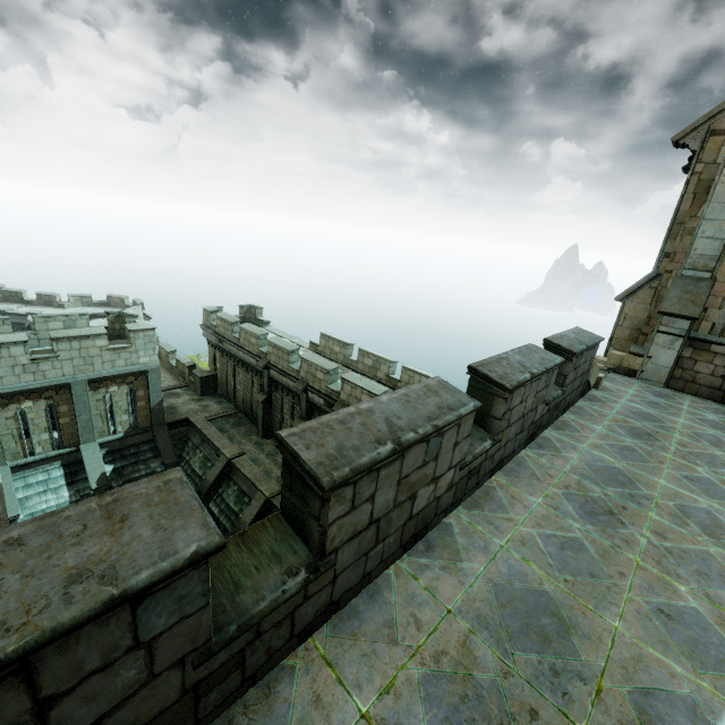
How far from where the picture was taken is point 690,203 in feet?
35.6

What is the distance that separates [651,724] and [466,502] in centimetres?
251

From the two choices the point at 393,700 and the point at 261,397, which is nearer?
the point at 393,700

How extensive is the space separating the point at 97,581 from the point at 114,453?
20986mm

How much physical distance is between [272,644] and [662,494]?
20.3 ft

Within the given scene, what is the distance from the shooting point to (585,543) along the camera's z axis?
4.56 meters

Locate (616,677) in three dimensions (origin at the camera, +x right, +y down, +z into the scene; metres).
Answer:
(2.19, 2.72, 3.12)

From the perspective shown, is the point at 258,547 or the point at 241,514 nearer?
the point at 258,547

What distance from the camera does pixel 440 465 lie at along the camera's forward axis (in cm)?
402

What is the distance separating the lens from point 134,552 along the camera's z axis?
1869mm

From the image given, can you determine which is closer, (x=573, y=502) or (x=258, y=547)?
(x=258, y=547)

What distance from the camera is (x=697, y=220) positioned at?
10594 mm

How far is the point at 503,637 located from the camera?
334 centimetres

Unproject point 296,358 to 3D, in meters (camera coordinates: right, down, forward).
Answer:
(-3.44, -0.21, 18.80)

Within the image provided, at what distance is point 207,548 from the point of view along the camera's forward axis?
1984mm

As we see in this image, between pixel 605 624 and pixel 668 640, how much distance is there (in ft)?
1.88

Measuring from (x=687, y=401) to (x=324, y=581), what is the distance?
11.6 meters

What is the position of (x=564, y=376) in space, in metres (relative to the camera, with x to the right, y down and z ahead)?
(4.12, 0.29, 7.39)

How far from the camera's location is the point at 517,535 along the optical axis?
4555 mm

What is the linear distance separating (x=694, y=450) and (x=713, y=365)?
4.52m

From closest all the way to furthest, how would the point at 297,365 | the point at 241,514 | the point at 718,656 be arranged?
the point at 718,656 → the point at 241,514 → the point at 297,365

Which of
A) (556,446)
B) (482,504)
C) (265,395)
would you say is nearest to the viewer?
(482,504)

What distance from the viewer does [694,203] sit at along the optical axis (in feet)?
35.3
